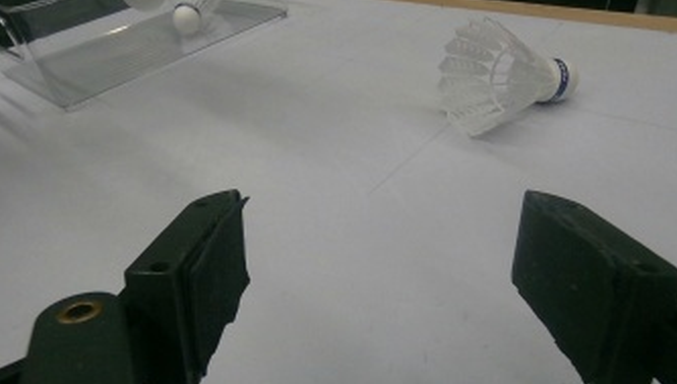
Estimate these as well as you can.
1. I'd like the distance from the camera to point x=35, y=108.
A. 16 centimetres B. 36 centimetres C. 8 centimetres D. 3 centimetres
B
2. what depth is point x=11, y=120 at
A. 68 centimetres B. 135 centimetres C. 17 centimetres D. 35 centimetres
D
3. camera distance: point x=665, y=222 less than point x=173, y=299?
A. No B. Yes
A
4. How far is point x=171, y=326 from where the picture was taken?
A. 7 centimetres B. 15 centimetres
A
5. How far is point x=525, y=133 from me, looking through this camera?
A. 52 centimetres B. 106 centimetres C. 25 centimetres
C
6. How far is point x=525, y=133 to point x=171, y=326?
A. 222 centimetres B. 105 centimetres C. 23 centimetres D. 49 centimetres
C
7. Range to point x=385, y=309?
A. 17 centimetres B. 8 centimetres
A
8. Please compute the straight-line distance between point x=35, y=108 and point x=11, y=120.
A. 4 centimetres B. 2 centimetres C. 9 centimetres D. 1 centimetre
B
